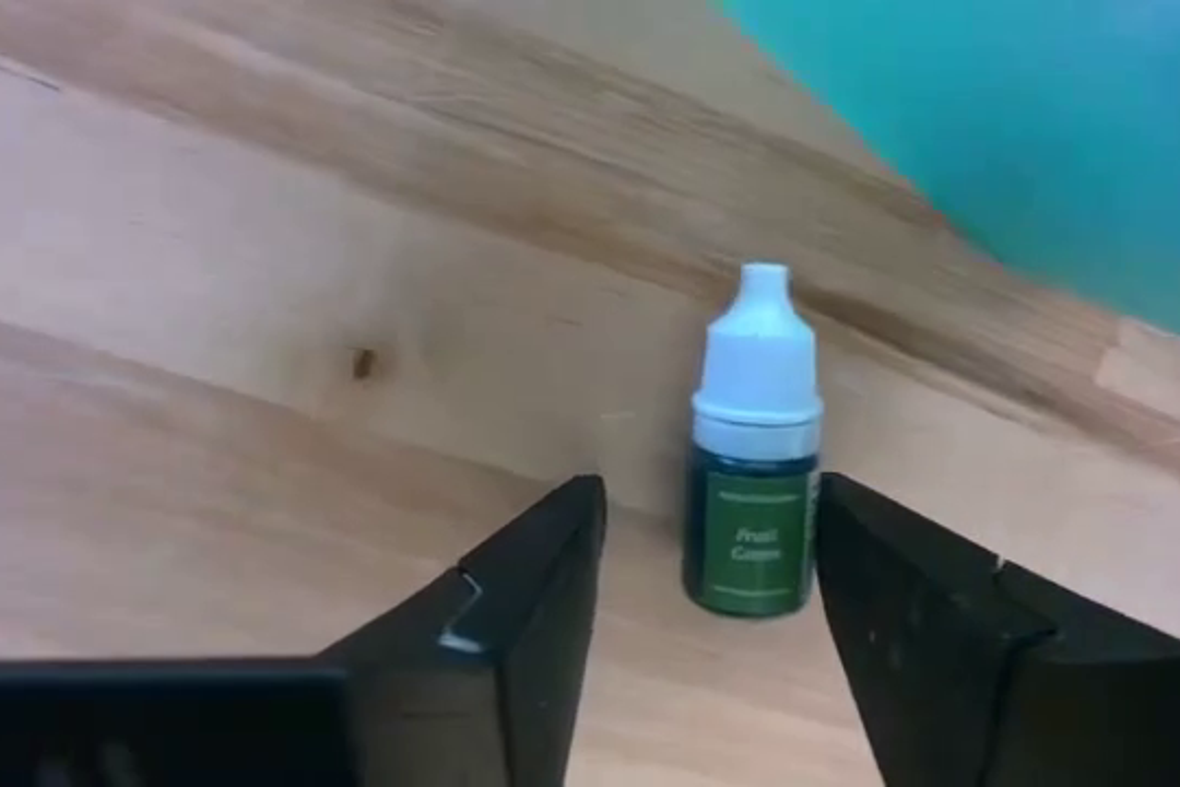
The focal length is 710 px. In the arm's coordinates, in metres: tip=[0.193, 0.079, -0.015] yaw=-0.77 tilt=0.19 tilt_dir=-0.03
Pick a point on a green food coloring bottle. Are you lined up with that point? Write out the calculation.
Green food coloring bottle: pixel (752, 486)
Spot straight below the gripper: (718, 510)
Offset right in the picture ≈ 0.001 m
Offset up in the picture ≈ 0.011 m
Picture right, in the arm's axes = (cos(yaw), sin(yaw)) = (cos(-0.77), sin(-0.77)) = (0.718, -0.696)
Picture up, in the arm's axes = (-sin(yaw), cos(yaw)) = (0.696, 0.718)
Move = offset right × picture right + offset up × picture up = 0.001 × (0.718, -0.696) + 0.011 × (0.696, 0.718) = (0.008, 0.007) m
New position = tip + move = (0.193, 0.079) + (0.008, 0.007) = (0.201, 0.086) m
Distance to move = √(0.008² + 0.007²) = 0.011 m
Lined up (within 0.02 m)? 0.011 < 0.02, so yes
